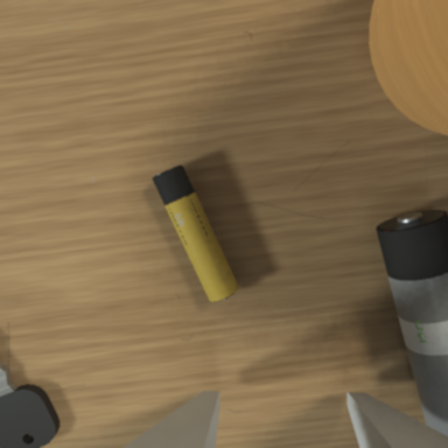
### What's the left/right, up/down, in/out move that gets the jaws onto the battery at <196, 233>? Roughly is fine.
left 3 centimetres, up 6 centimetres, back 1 centimetre

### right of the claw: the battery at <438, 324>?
yes

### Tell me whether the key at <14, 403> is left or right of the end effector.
left

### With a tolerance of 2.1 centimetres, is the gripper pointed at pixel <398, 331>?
no

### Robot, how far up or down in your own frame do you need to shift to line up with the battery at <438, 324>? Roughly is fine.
up 3 centimetres

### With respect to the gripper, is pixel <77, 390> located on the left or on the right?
left

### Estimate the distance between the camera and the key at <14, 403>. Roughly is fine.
15 centimetres

